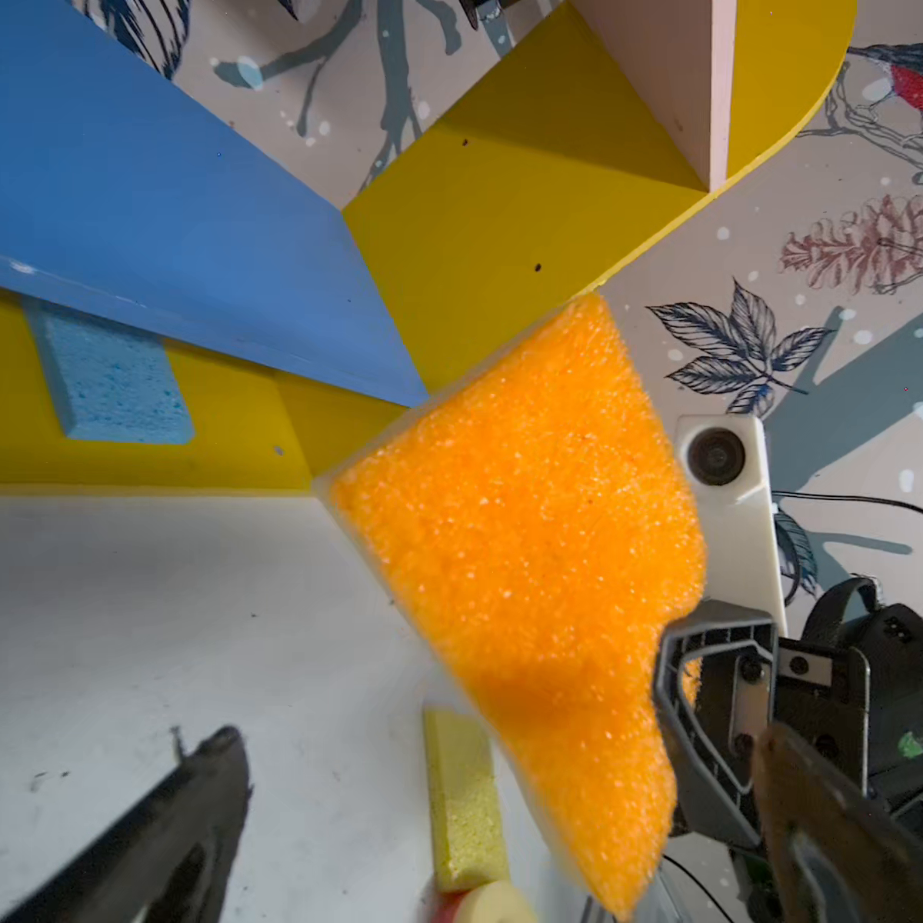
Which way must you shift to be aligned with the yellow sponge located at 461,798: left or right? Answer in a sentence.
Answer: The answer is left.
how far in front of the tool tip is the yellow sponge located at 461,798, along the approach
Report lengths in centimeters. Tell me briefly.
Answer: 19.0 centimetres in the pointing direction.
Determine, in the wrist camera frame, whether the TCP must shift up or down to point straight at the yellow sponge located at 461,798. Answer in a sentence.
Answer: Move the hand down.
